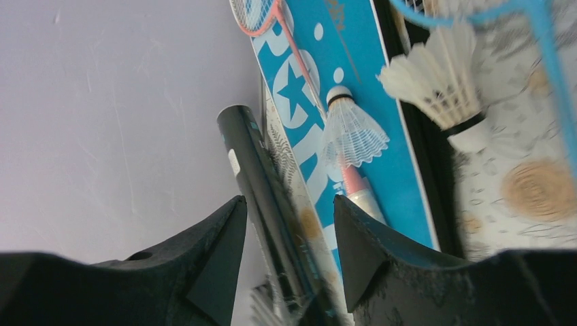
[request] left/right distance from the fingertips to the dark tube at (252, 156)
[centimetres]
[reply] Roughly 6.0 cm to the left for the dark tube at (252, 156).
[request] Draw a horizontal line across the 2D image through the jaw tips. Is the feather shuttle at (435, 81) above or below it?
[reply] In the 2D image, the feather shuttle at (435, 81) is above the jaw tips.
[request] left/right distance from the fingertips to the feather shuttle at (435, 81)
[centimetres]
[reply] Roughly 9.4 cm to the right for the feather shuttle at (435, 81).
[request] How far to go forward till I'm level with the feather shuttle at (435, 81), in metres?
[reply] 0.081 m along the approach axis.
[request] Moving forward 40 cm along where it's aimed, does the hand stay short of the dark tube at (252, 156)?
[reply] No
